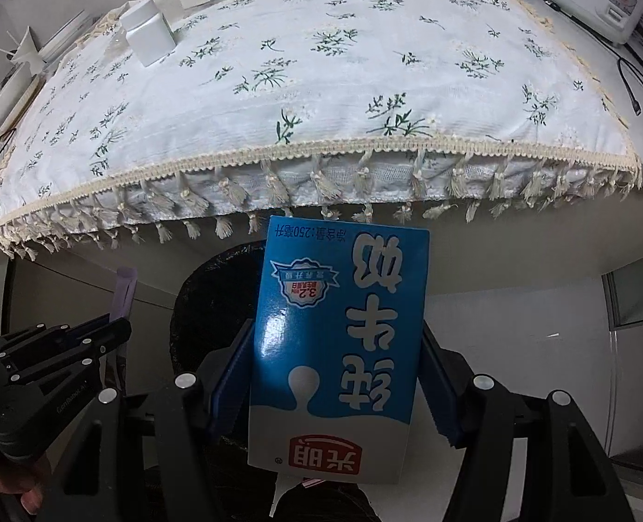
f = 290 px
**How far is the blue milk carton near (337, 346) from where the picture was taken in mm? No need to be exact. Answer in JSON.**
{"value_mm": 101}

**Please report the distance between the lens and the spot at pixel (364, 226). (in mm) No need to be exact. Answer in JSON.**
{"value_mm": 107}

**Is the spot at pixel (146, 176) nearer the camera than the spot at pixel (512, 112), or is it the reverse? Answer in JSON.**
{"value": "spot at pixel (512, 112)"}

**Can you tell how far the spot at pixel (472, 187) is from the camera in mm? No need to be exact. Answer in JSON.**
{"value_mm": 173}

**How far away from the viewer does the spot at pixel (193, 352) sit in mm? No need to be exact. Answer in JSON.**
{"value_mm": 355}

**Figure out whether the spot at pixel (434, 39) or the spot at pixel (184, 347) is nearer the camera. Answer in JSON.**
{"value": "spot at pixel (434, 39)"}

